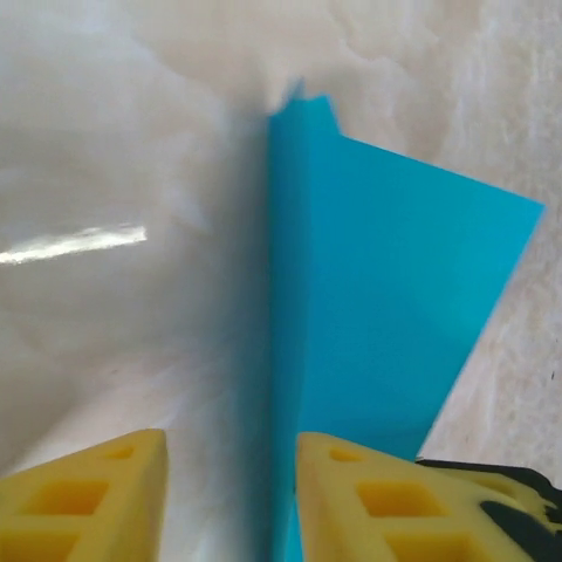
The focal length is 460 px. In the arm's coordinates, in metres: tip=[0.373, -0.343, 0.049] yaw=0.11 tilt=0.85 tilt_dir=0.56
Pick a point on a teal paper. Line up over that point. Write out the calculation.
Teal paper: pixel (357, 379)
Where the gripper would land: (145, 411)
Offset right in the picture ≈ 0.049 m
Offset up in the picture ≈ 0.004 m
Picture right, in the arm's axes = (cos(yaw), sin(yaw)) = (cos(0.11), sin(0.11)) = (0.994, 0.110)
Picture up, in the arm's axes = (-sin(yaw), cos(yaw)) = (-0.110, 0.994)
Move = offset right × picture right + offset up × picture up = 0.049 × (0.994, 0.110) + 0.004 × (-0.110, 0.994) = (0.048, 0.009) m
Goal = tip + move = (0.373, -0.343) + (0.048, 0.009) = (0.421, -0.334) m
Length of the move = √(0.048² + 0.009²) = 0.049 m
Lined up before the move (within 0.02 m)? 0.049 ≥ 0.02, so no
